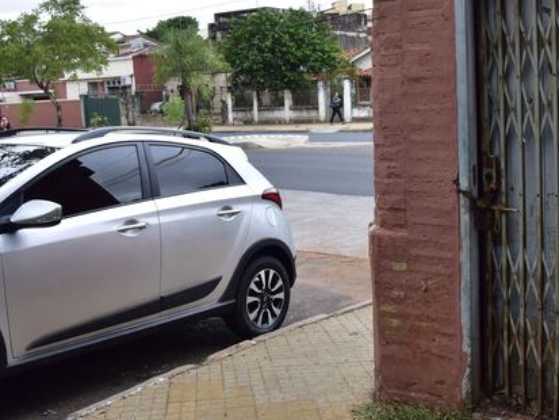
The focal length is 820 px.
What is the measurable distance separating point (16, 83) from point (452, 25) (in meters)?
66.4

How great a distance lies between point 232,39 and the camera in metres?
45.2

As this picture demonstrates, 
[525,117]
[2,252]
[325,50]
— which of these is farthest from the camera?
[325,50]

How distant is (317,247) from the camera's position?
1086 centimetres

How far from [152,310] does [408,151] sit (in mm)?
2311

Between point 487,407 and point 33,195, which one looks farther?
point 33,195

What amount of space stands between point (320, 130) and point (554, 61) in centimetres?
3423

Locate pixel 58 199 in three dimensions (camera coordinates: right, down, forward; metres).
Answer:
(-1.40, -0.07, 5.32)

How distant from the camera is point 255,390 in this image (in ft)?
16.8

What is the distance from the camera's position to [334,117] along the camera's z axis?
43000 mm

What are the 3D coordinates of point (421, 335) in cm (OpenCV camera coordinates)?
(77, 68, 442)

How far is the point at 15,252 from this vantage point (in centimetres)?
493

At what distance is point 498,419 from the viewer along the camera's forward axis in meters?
4.23

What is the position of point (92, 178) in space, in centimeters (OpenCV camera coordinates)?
(-124, -21, 557)

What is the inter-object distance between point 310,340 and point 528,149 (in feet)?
8.41

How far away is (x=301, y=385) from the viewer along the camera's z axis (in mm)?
5165

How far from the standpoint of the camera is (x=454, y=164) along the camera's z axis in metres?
4.15

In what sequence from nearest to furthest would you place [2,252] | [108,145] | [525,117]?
[525,117] → [2,252] → [108,145]

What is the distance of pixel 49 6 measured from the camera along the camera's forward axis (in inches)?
1516

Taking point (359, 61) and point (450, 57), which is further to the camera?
point (359, 61)

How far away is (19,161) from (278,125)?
39.3m

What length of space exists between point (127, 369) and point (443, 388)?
102 inches

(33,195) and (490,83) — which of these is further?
(33,195)
